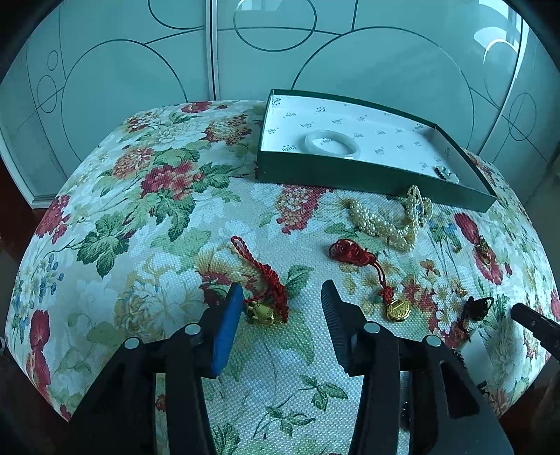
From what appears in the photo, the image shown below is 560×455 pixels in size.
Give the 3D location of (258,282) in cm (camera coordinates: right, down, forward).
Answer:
(-1.6, 3.2, 14.0)

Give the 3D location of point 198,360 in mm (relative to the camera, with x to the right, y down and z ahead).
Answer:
(-30, 44, 62)

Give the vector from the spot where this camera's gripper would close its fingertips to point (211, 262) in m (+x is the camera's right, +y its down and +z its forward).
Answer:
(-0.050, -0.015, 0.016)

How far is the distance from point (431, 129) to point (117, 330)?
1.766ft

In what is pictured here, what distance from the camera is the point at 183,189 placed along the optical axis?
18.8 centimetres

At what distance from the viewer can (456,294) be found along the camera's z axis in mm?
138

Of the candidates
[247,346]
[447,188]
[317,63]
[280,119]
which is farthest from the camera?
[317,63]

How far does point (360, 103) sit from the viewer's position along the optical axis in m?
0.30

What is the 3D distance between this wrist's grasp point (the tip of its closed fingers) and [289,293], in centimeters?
0.9

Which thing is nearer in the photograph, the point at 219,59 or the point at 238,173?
the point at 238,173

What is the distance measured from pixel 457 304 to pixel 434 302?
31 mm

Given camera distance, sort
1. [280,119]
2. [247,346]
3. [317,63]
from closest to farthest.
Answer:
[247,346] → [280,119] → [317,63]

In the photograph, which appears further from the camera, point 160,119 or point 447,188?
point 160,119

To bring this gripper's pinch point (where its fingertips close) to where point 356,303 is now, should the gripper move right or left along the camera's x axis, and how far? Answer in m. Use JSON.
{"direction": "right", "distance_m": 0.051}

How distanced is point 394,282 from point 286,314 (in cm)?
8.6

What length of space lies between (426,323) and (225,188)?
0.21 meters

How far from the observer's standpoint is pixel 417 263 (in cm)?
15.6

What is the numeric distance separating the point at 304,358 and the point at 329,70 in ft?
1.47

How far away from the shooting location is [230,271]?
143 mm

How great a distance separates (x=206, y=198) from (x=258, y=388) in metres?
0.16

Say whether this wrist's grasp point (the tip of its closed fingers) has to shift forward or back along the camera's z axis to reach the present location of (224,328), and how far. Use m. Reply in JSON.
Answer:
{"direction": "back", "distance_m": 0.052}

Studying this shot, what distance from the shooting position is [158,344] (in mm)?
68

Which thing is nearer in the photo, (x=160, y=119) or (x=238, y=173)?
(x=238, y=173)

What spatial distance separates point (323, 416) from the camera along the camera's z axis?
90 mm

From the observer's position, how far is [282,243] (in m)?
0.16

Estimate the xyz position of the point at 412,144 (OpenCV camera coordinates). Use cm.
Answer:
(22.0, -15.3, 29.1)

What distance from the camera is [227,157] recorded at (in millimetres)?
222
